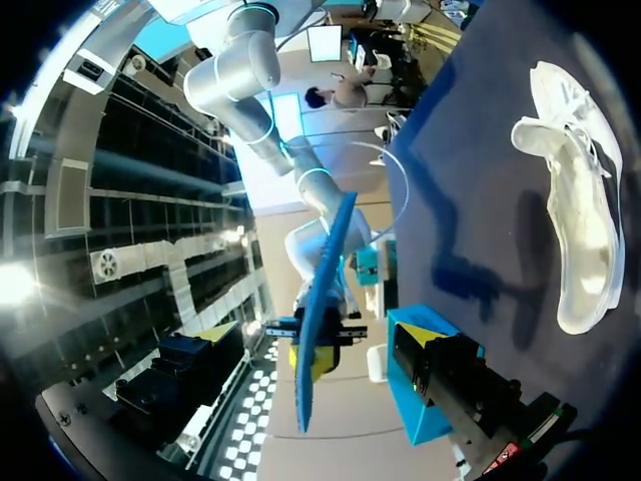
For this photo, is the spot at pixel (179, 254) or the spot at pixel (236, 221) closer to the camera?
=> spot at pixel (179, 254)
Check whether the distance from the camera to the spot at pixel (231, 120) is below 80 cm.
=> Yes.
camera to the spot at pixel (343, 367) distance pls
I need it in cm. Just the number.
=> 225
